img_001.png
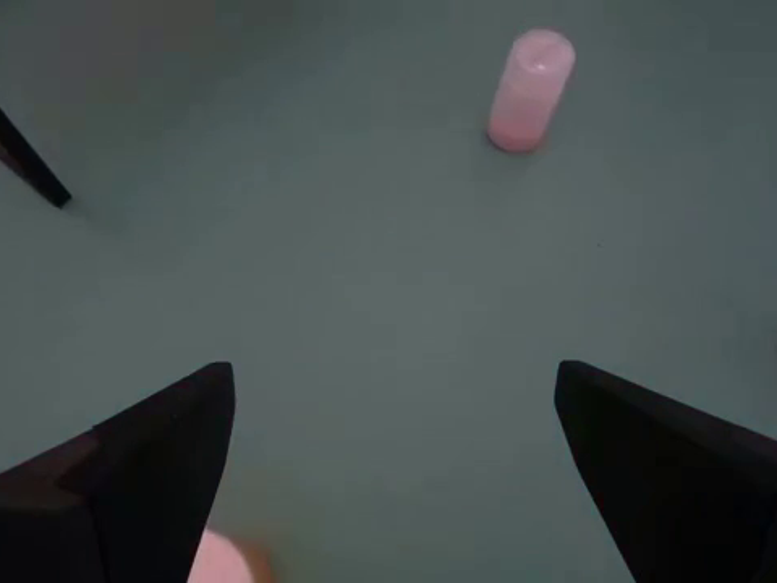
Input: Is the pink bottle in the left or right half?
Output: right
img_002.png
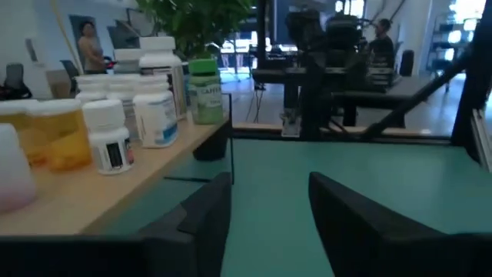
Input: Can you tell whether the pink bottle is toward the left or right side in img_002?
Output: left
